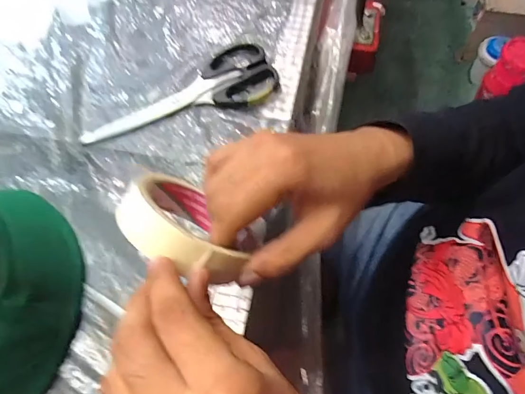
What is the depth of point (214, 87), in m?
0.372
